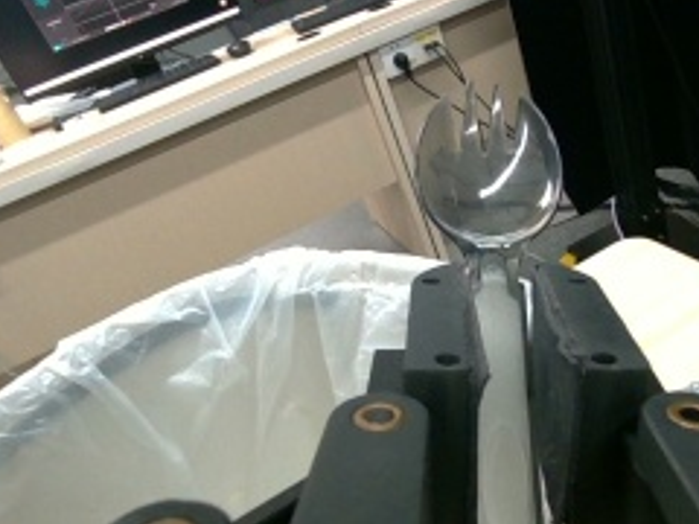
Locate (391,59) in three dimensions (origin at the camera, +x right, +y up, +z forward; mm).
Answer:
(86, 393, 1236)

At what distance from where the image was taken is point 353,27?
1210mm

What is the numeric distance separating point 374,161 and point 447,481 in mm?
1260

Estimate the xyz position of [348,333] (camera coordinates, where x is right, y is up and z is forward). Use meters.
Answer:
(0.000, -0.021, 0.189)

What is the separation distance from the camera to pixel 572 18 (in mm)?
1138

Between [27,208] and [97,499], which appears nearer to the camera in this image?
[97,499]

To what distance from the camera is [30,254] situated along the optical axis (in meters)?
1.21

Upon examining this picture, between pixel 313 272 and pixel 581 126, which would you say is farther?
pixel 581 126

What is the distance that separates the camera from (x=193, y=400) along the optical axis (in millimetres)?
215

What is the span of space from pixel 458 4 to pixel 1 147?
92.6 cm

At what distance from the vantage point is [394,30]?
121.0 cm

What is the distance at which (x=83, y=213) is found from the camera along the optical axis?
1.21m

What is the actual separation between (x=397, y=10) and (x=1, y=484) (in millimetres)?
1183

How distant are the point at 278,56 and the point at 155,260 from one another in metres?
0.45

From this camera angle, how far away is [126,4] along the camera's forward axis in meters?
1.43

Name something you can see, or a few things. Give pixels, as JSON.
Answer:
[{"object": "clear plastic liner", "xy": [196, 359]}, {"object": "clear plastic spork", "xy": [490, 176]}]

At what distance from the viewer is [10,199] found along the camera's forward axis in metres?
1.16

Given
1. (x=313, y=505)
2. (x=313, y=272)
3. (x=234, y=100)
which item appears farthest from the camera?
(x=234, y=100)
